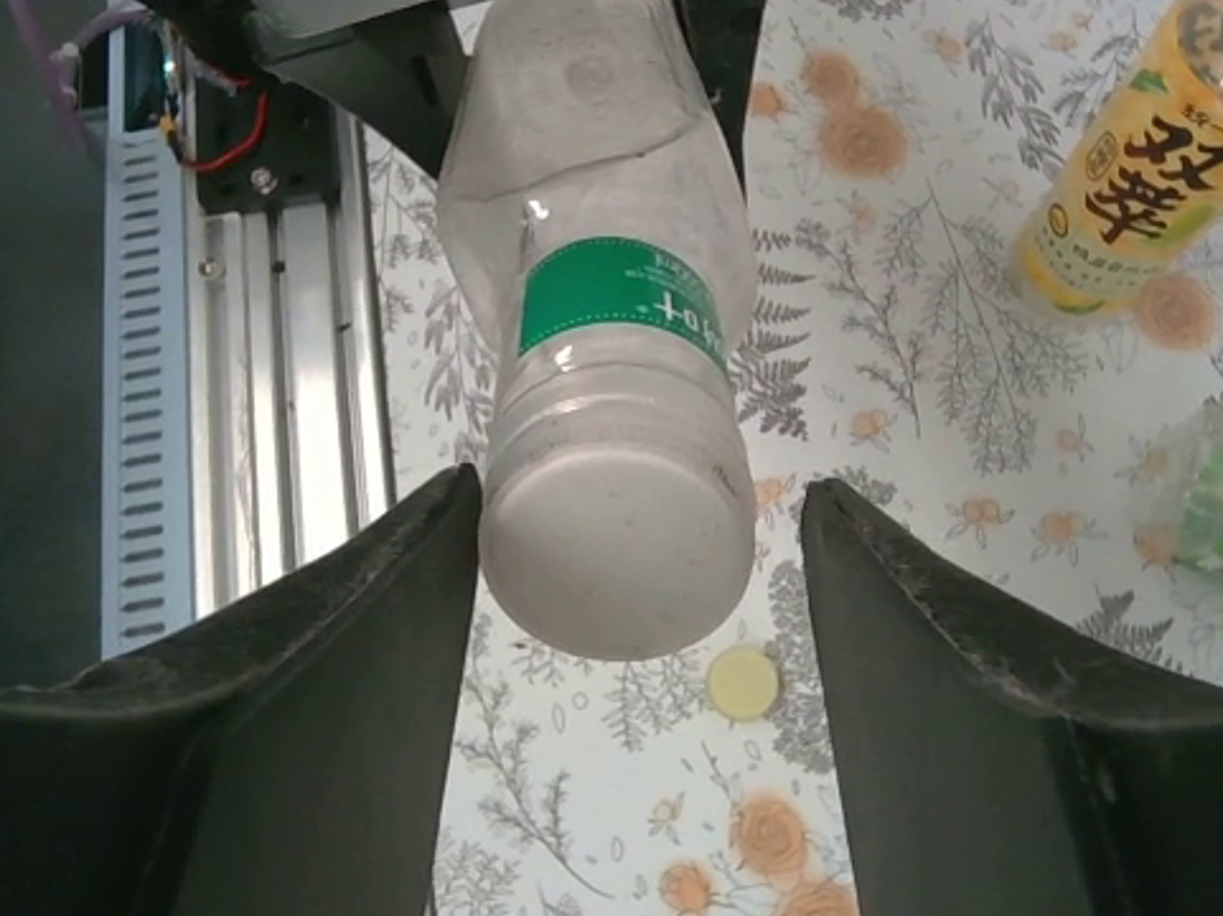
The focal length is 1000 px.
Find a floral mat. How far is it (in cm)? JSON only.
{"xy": [901, 344], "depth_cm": 47.7}
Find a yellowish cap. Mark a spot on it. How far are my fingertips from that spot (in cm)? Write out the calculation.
Where the fingertips would meet: pixel (639, 496), depth ≈ 14.9 cm
Yellowish cap: pixel (736, 675), depth ≈ 42.4 cm
Ahead = object depth − fingertip depth = 42.4 − 14.9 = 27.5 cm
Right of the fingertips ≈ 3.8 cm
Down from the fingertips ≈ 11.1 cm
Distance = √(ahead² + right² + down²) = √(27.5² + 3.8² + 11.1²) = 29.9 cm
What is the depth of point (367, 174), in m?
0.52
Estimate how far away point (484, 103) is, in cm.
20.8
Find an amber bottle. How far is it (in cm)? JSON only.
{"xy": [1181, 120], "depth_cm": 33.9}
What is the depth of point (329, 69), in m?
0.20
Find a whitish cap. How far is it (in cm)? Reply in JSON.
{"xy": [616, 535], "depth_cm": 13.8}
